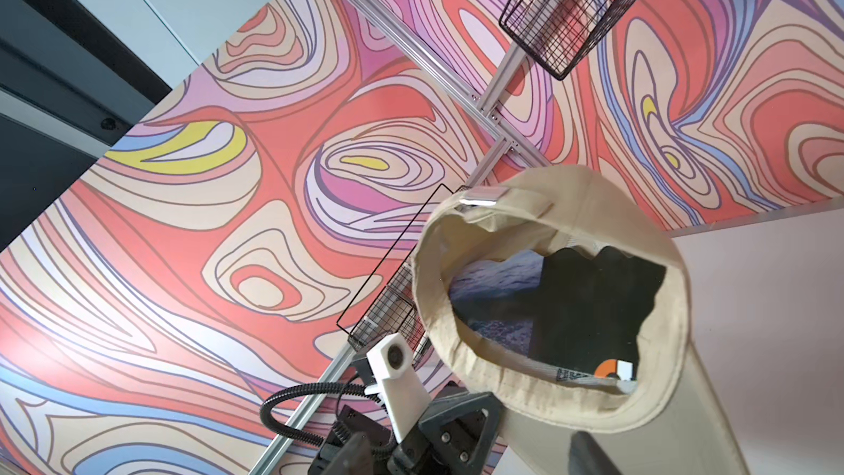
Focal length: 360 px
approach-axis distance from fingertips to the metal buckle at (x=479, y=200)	12.9 cm
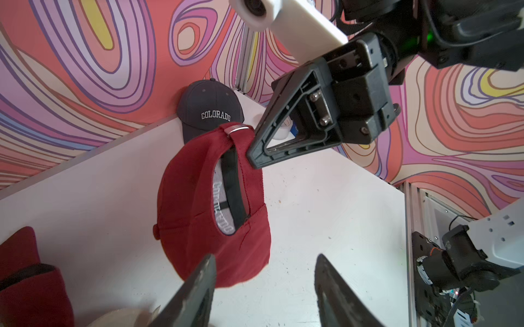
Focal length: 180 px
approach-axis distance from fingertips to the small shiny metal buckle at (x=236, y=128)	8.8 cm
